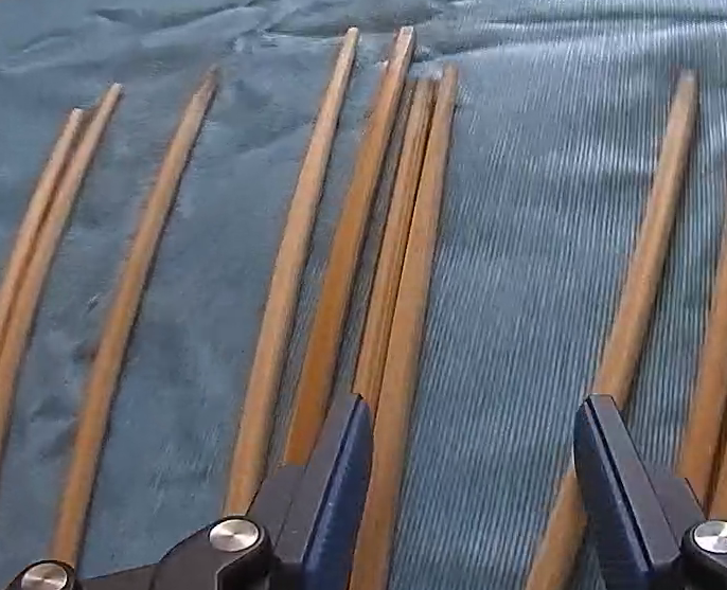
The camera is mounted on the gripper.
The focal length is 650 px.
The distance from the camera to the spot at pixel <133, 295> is 194 mm.
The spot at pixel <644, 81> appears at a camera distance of 180 mm.
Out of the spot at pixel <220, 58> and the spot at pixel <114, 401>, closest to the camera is the spot at pixel <114, 401>.
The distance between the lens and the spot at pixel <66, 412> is 178 mm.
